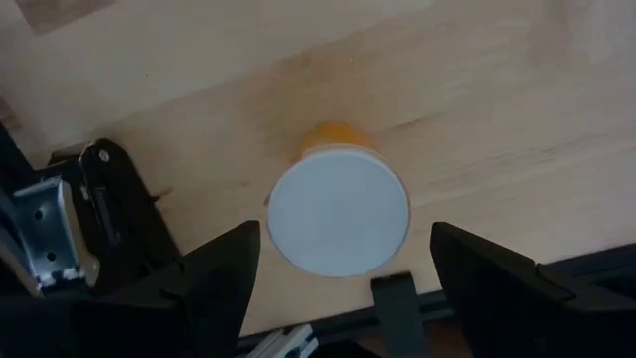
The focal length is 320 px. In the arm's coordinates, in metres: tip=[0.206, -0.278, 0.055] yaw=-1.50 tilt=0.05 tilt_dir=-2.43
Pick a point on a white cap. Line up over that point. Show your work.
White cap: at (338, 221)
Spot straight below the gripper: (350, 238)
Gap right in the picture: about -0.004 m
Gap up in the picture: about 0.012 m
Picture right, in the arm's axes = (cos(yaw), sin(yaw)) = (cos(-1.50), sin(-1.50)) = (0.071, -0.997)
Picture up, in the arm's axes = (-sin(yaw), cos(yaw)) = (0.997, 0.071)
Move = gap right * picture right + gap up * picture up = -0.004 * (0.071, -0.997) + 0.012 * (0.997, 0.071) = (0.012, 0.005) m
Target = tip + move = (0.206, -0.278) + (0.012, 0.005) = (0.218, -0.273) m
Length of the move = sqrt(0.012^2 + 0.005^2) = 0.013 m
Lined up already (within 0.02 m)? 0.013 < 0.02, so yes
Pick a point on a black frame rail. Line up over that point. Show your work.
Black frame rail: at (432, 305)
Spot straight below the gripper: (350, 238)
Gap right in the picture: about 0.059 m
Gap up in the picture: about -0.083 m
Picture right, in the arm's axes = (cos(yaw), sin(yaw)) = (cos(-1.50), sin(-1.50)) = (0.071, -0.997)
Picture up, in the arm's axes = (-sin(yaw), cos(yaw)) = (0.997, 0.071)
Move = gap right * picture right + gap up * picture up = 0.059 * (0.071, -0.997) + (-0.083) * (0.997, 0.071) = (-0.079, -0.065) m
Target = tip + move = (0.206, -0.278) + (-0.079, -0.065) = (0.127, -0.343) m
Length of the move = sqrt((-0.079)^2 + (-0.065)^2) = 0.102 m
Lined up already (within 0.02 m)? 0.102 >= 0.02, so no
